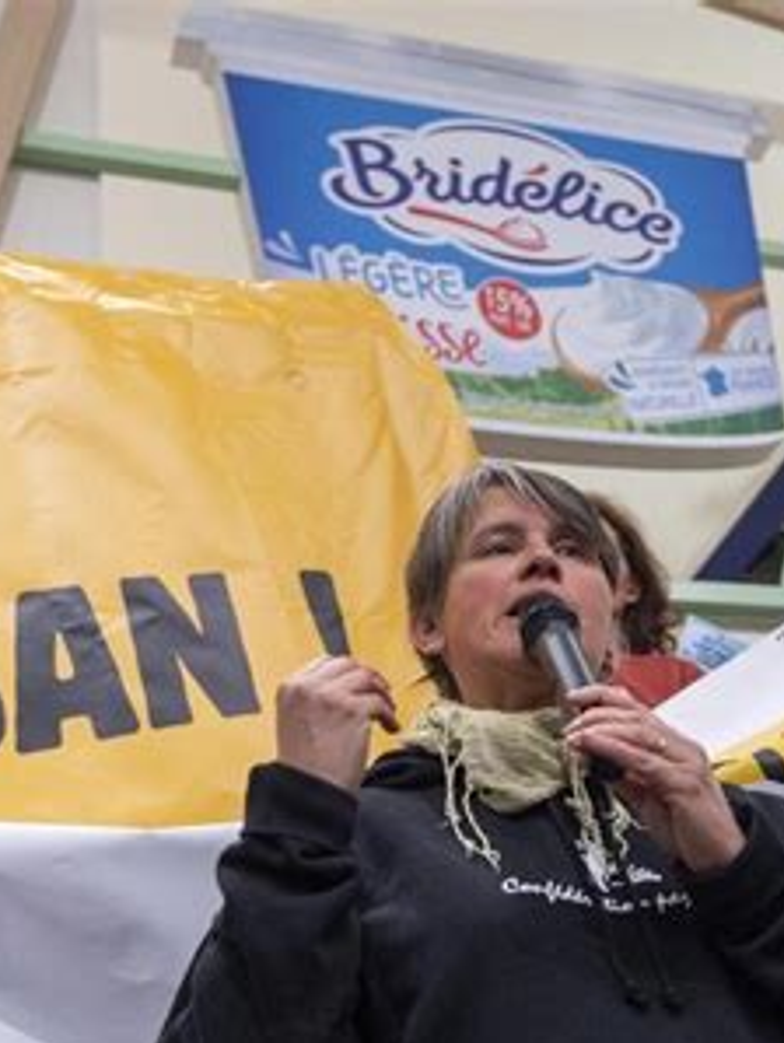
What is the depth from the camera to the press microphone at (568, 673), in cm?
115.8
